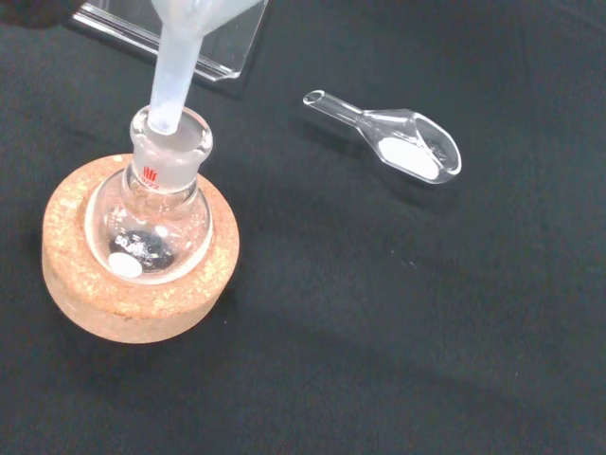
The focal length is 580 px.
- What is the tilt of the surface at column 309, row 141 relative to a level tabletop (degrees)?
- 0°.
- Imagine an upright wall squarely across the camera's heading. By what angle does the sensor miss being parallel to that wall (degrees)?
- 52°.
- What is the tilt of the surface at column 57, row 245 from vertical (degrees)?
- 81°.
